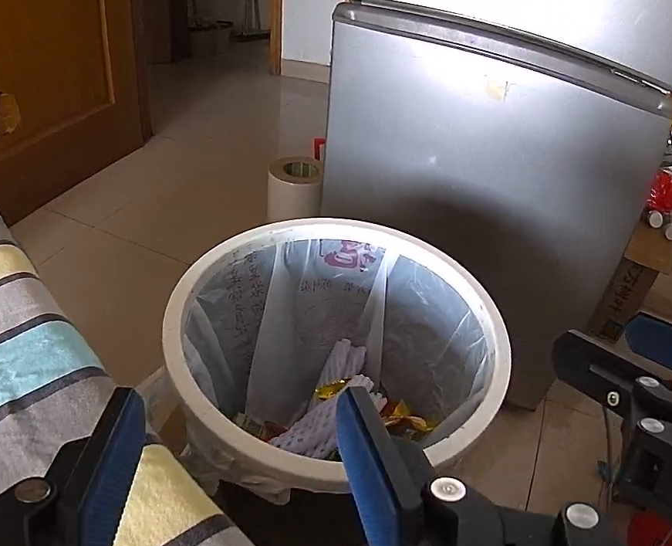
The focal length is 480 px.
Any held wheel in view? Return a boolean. False
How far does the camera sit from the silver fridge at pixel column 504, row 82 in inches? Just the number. 20.9
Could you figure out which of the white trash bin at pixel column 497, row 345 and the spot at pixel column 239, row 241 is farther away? spot at pixel column 239, row 241
